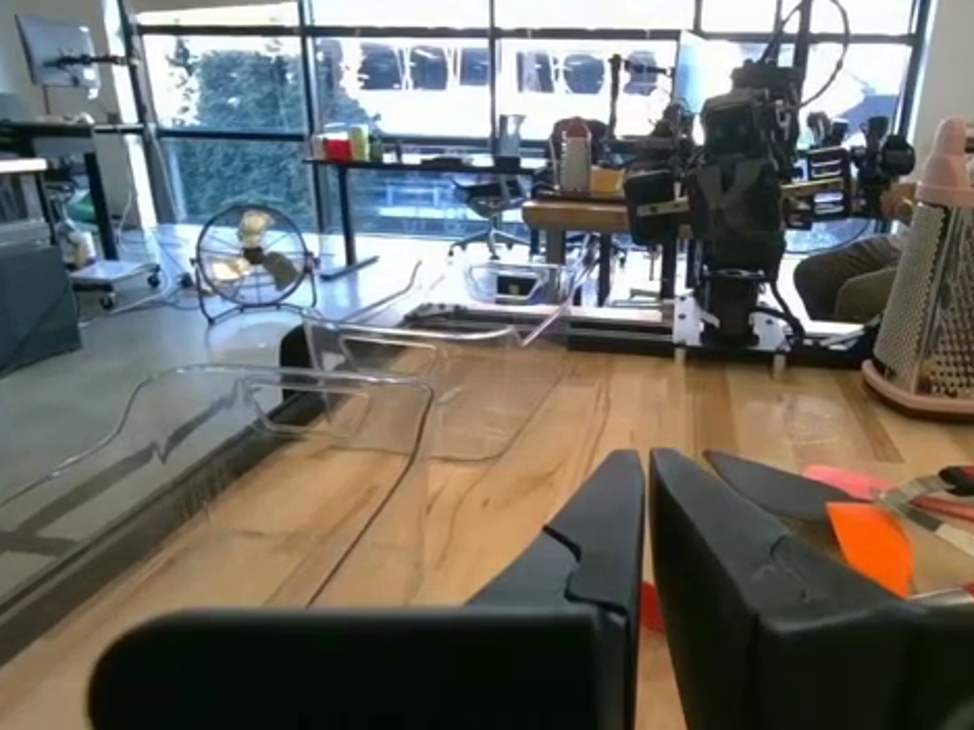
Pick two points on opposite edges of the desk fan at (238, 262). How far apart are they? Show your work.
Real size ≈ 66.8 cm
Edges: (193, 269), (309, 252)
Size in the image = √((309 − 193)² + (269 − 252)²) = 117 px
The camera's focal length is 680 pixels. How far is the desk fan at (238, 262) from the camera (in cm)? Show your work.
Distance from the camera = focal length × real size ÷ size in the image = 680 × 66.8 ÷ 117 = 388.2 cm
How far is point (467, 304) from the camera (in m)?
0.861
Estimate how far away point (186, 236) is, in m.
4.599
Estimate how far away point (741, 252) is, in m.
0.707
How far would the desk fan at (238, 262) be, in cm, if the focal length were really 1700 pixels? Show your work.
Distance from the camera = focal length × real size ÷ size in the image = 1700 × 66.8 ÷ 117 = 970.6 cm
